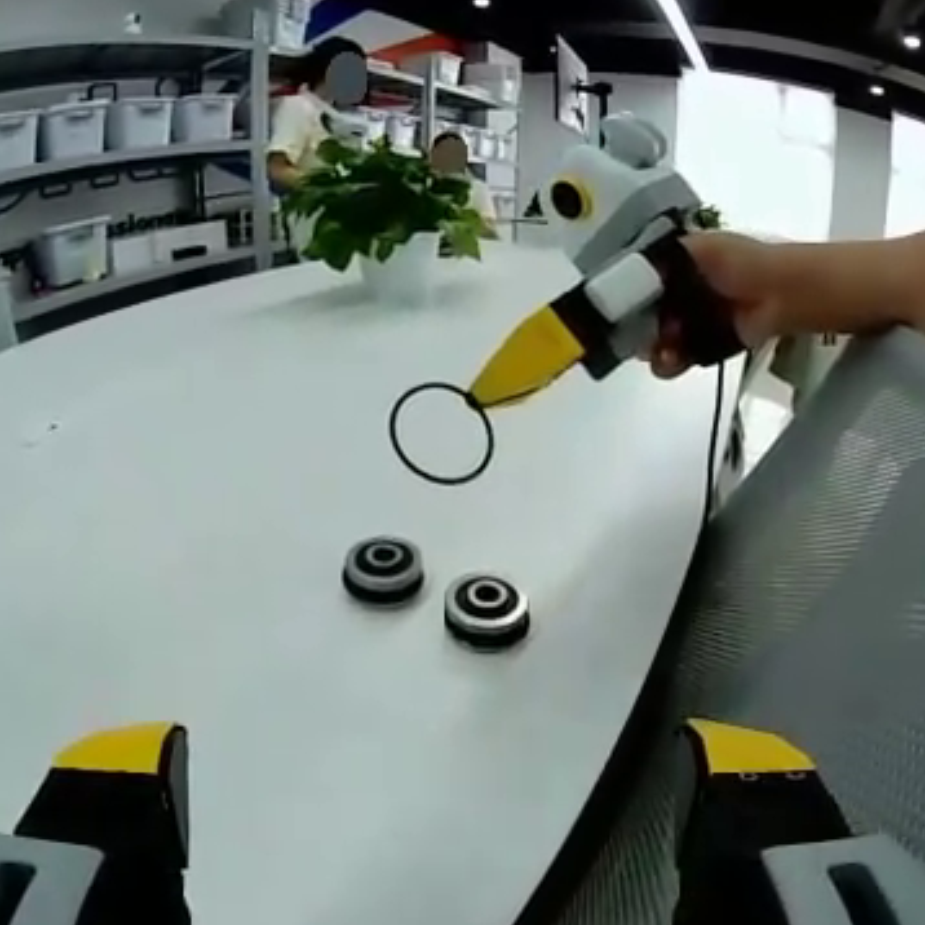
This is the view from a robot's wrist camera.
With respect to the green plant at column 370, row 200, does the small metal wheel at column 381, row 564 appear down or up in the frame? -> Down.
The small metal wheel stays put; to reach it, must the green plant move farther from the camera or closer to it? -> Closer.
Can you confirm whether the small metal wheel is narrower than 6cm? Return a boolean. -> True
